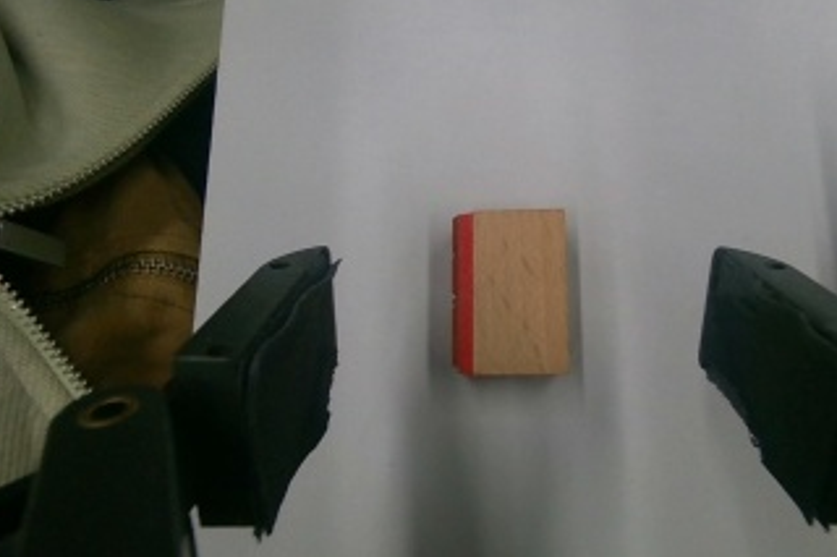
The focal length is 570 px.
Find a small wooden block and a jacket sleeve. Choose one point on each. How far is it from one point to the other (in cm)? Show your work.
Small wooden block: at (511, 291), depth ≈ 12.1 cm
Jacket sleeve: at (37, 129), depth ≈ 18.9 cm
Gap in the image plane ≈ 16.1 cm
Depth gap = 18.9 - 12.1 = 6.8 cm
Straight-line distance = √(gap in the image plane² + depth gap²) = √(16.1² + 6.8²) = 17.5 cm
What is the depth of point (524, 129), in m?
0.142
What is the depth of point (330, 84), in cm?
14.7
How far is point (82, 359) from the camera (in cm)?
16.5
